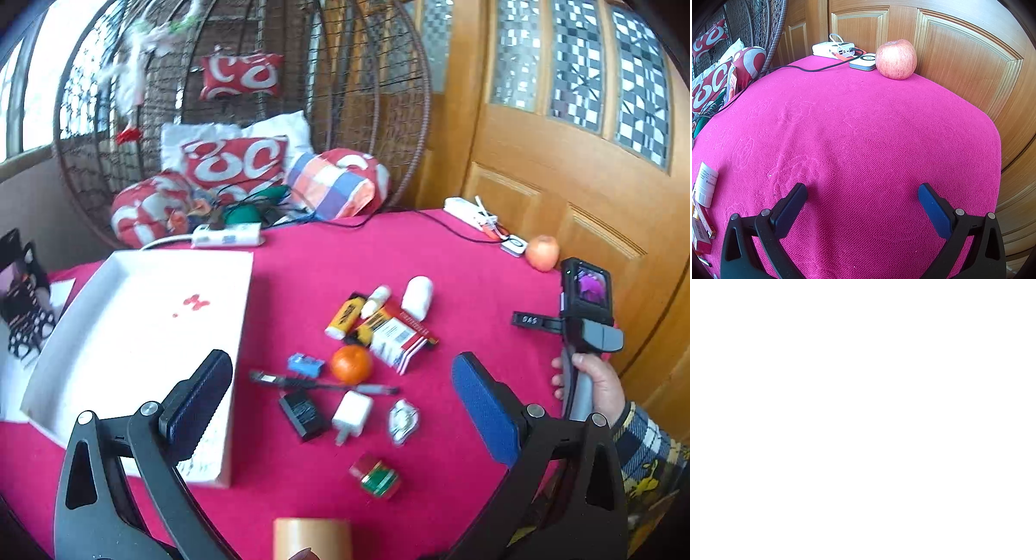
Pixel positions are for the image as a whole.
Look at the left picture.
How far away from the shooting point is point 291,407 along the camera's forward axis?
0.697ft

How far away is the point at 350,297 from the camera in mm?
359

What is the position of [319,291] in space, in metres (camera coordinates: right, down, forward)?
(-0.031, 0.013, 0.381)

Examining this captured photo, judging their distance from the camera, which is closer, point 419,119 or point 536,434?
point 536,434

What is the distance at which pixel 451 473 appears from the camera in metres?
0.181

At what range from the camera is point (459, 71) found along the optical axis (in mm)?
549

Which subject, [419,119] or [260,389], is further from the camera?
[419,119]

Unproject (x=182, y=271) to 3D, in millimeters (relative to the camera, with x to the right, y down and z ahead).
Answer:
(-245, -16, 359)

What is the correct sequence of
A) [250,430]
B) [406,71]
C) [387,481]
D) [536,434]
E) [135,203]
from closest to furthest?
[536,434]
[387,481]
[250,430]
[135,203]
[406,71]

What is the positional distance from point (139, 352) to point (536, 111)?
0.933 meters

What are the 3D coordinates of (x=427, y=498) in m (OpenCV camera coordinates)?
(0.074, 0.185, 0.162)

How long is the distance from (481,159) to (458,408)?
70.3 centimetres

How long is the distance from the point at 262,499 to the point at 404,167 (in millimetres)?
768

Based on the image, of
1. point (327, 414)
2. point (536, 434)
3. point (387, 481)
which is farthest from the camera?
point (327, 414)

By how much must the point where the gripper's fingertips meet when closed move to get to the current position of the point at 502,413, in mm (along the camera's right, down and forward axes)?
(51, 7, -65)

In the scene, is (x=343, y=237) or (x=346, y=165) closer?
(x=343, y=237)

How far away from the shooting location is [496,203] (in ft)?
2.109

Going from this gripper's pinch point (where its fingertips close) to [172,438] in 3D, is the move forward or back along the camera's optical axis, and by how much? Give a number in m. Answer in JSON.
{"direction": "back", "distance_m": 0.075}

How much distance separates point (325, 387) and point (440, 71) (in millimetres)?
926

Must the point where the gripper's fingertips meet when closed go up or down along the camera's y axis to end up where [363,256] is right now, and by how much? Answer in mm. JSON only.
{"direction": "up", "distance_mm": 80}

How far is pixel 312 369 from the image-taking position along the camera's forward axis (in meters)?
0.258

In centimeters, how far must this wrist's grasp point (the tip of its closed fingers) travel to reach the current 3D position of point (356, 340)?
17.0

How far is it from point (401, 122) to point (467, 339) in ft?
2.230

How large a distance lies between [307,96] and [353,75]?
0.209 meters

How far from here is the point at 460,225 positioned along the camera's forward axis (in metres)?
0.654

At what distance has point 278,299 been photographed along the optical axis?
14.09 inches

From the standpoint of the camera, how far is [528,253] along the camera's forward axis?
0.501 metres
